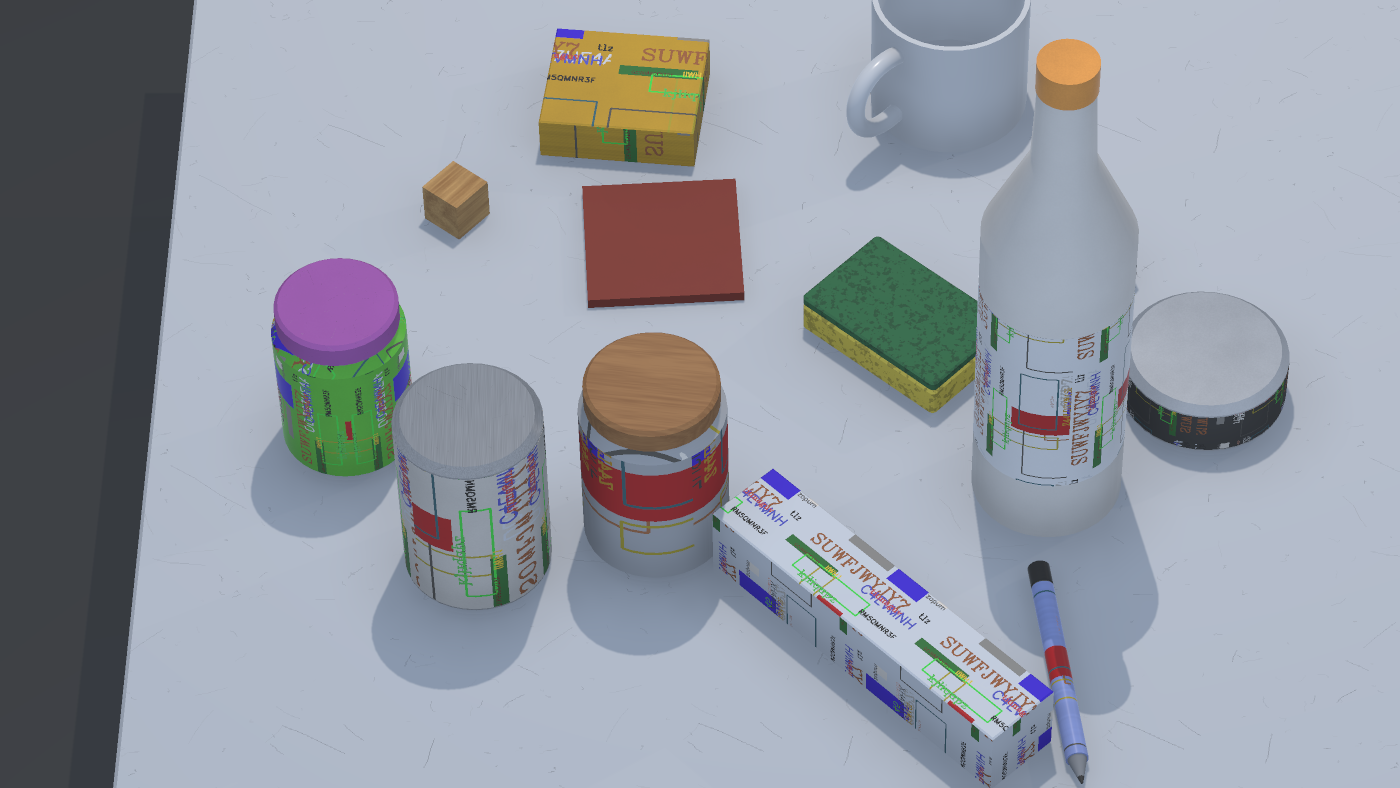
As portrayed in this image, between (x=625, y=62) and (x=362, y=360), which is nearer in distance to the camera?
(x=362, y=360)

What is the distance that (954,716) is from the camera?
2399mm

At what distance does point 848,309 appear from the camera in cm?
258.5

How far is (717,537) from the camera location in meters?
2.487

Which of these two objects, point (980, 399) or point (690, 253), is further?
point (690, 253)

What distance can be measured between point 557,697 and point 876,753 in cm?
16.0

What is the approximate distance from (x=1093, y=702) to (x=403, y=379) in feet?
1.257

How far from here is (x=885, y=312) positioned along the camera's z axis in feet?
8.476

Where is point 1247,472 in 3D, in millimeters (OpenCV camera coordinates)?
(278, 40, 2541)

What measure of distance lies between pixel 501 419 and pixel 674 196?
0.910 feet

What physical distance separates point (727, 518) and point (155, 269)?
133.9 centimetres

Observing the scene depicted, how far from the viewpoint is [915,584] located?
2445mm

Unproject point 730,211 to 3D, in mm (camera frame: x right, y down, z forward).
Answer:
(16, -97, 2657)

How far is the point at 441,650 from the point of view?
2.475 meters

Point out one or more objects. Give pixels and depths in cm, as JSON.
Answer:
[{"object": "bottle", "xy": [1055, 317], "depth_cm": 239.0}, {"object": "jar", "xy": [652, 453], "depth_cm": 242.9}]

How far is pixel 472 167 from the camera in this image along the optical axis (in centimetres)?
269.0

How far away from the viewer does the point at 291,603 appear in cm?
249.6
